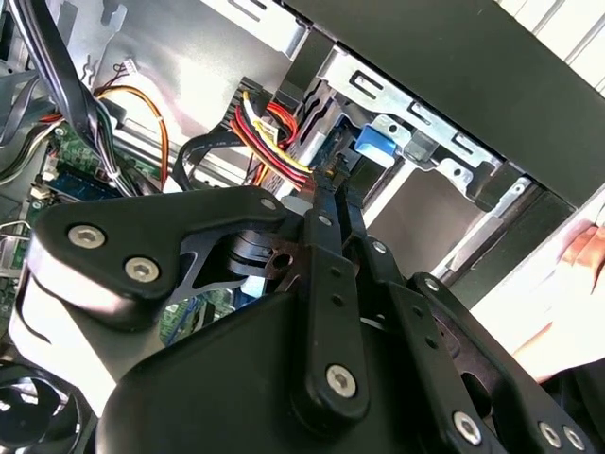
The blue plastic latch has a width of 1.6 cm.
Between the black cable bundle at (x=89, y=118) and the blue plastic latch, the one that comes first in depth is the blue plastic latch.
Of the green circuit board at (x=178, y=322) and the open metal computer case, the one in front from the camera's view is the open metal computer case.
